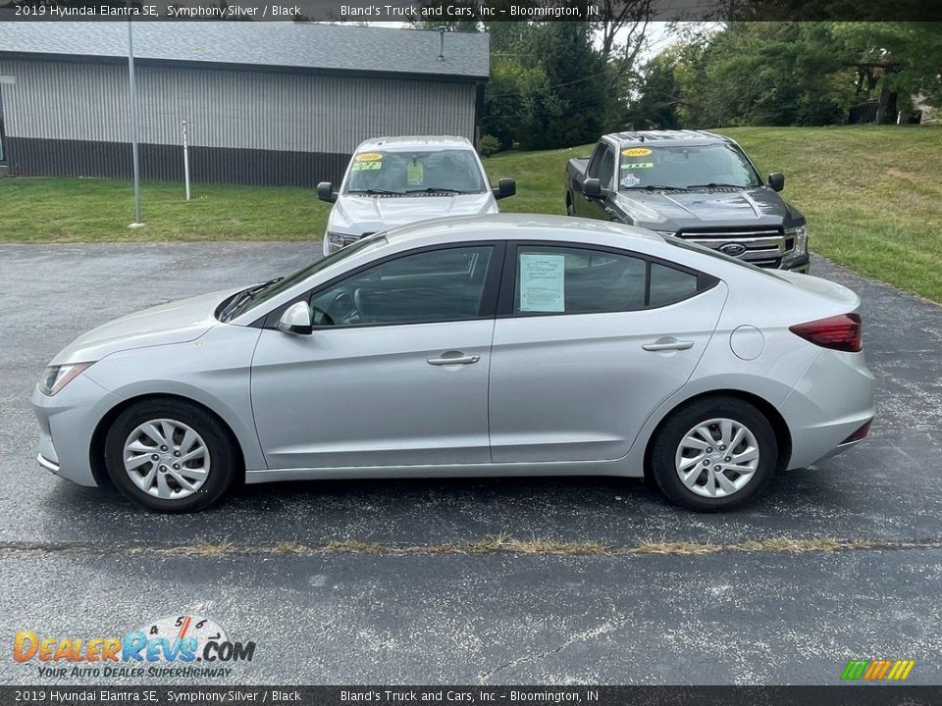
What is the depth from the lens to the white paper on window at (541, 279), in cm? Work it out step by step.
Edges: (541, 253), (541, 313)
Actual size across the line of sight ~ 32.0 cm
Apparent size = 313 - 253 = 60 px
Focal length ~ 870 px
Depth = focal length * actual size / apparent size = 870 * 32.0 / 60 = 464.0 cm
